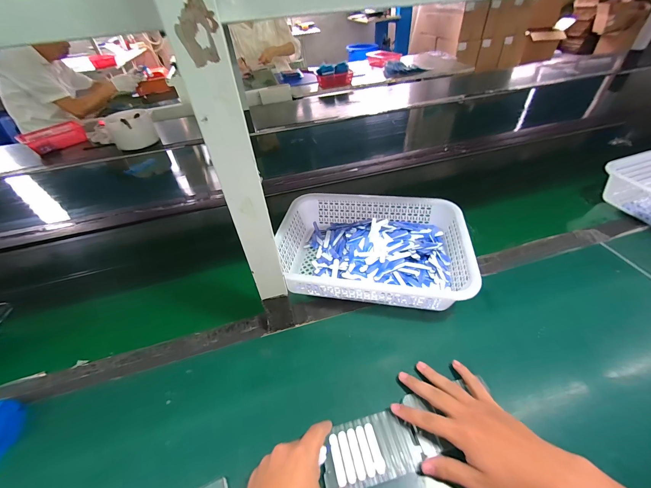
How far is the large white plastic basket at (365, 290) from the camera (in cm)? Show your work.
Opposite edges: (277, 246), (476, 255)
Physical span ≈ 40.2 cm
Span in the image = √((476 − 277)² + (255 − 246)²) = 199 px
Focal length ≈ 280 px
Distance from the camera = focal length × physical span ÷ span in the image = 280 × 40.2 ÷ 199 = 56.6 cm
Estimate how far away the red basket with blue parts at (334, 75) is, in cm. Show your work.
Opposite edges: (316, 78), (353, 73)
Physical span ≈ 21.5 cm
Span in the image = √((353 − 316)² + (78 − 73)²) = 37 px
Distance from the camera = focal length × physical span ÷ span in the image = 280 × 21.5 ÷ 37 = 162.7 cm
